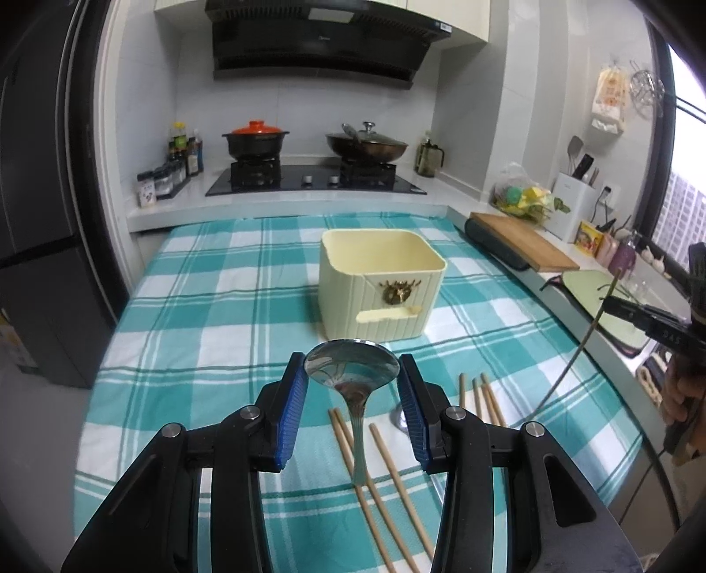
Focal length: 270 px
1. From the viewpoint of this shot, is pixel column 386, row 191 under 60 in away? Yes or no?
yes
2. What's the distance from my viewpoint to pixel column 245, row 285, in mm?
477 mm
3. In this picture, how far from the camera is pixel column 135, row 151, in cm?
57.0 cm
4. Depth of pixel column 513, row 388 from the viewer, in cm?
34.0 cm
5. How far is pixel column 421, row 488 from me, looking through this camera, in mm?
225 mm
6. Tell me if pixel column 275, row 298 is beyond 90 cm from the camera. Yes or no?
no
